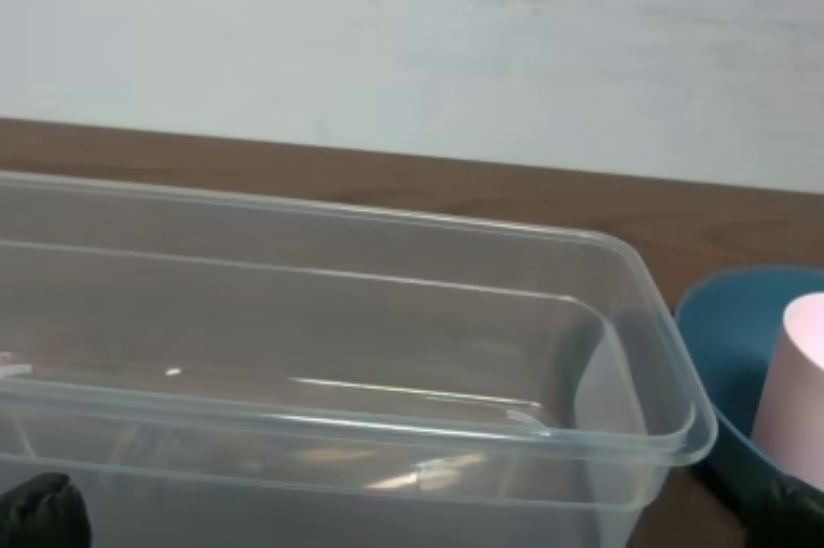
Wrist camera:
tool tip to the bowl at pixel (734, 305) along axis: 10.6 inches
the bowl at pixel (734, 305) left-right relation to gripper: Right
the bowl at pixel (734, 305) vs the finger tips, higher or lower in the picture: Higher
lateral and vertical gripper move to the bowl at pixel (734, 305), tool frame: Right: 7.0 inches and down: 4.7 inches
